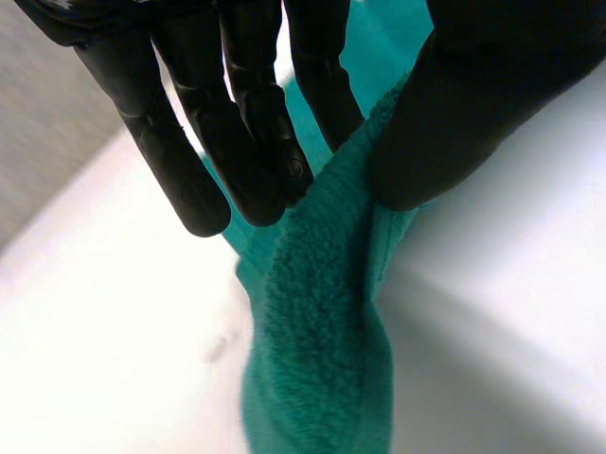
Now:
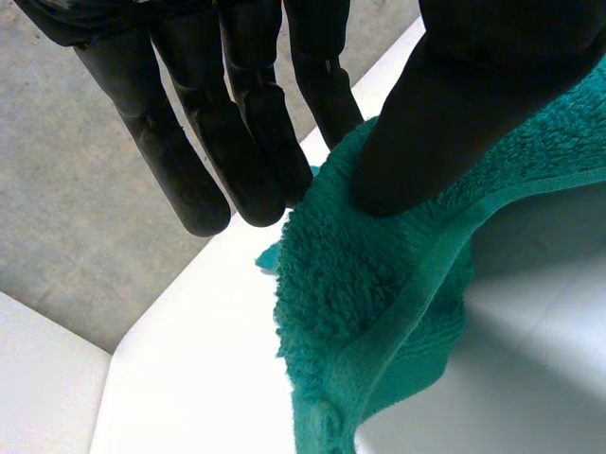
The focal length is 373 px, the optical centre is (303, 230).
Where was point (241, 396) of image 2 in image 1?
[121, 280]
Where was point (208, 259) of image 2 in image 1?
[89, 179]
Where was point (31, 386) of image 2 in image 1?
out of view
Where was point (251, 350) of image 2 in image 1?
[129, 248]
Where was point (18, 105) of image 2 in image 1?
out of view
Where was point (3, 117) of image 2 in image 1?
out of view
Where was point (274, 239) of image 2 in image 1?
hidden
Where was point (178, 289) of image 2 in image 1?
[58, 208]
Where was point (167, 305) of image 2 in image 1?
[47, 222]
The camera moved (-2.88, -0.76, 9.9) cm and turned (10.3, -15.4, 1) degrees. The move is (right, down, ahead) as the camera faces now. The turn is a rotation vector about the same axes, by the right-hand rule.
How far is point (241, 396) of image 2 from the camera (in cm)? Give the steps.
In image 1: (121, 280)
Lens distortion: small
Corrected for the turn = (121, 280) rotated by (-10.3, 15.4, -1) degrees = (230, 346)
Parallax in y = 346 - 396 = -50 px
Pixels from centre = 346 - 230 = 116 px
Depth = (focal length · move down - pixels from centre · move ahead) / parallax = (373 · (-0.76) - 116 · 9.9) / (-50) = (-283.48 - 1148.4) / (-50) = -1431.88 / (-50) = 28.6 cm
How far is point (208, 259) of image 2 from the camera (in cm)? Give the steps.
In image 1: (89, 179)
Lens distortion: small
Corrected for the turn = (89, 179) rotated by (-10.3, 15.4, -1) degrees = (208, 251)
Parallax in y = 251 - 259 = -8 px, too small to triangulate
Estimated depth ≈ 57.9 cm
